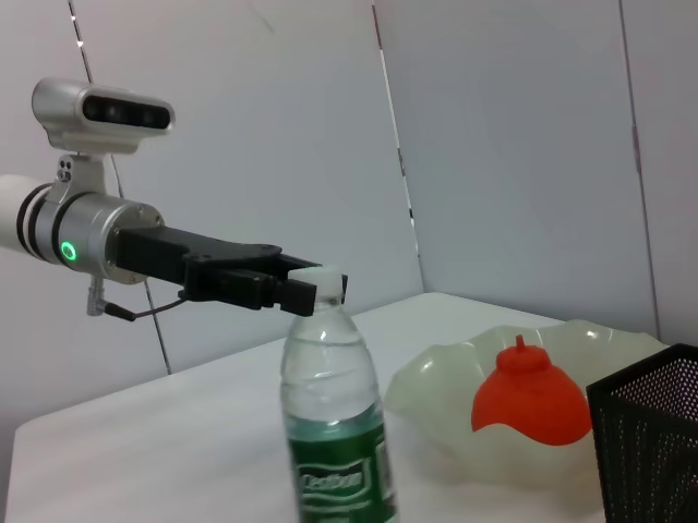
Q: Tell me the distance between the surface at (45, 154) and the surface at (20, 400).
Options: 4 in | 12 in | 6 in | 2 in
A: 12 in
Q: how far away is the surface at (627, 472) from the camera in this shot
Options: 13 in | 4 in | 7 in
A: 13 in
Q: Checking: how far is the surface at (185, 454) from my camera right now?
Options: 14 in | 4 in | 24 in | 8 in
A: 24 in
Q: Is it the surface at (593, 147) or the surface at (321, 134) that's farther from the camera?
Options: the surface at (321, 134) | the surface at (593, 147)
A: the surface at (321, 134)
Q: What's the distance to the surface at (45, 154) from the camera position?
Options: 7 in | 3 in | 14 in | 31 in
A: 31 in
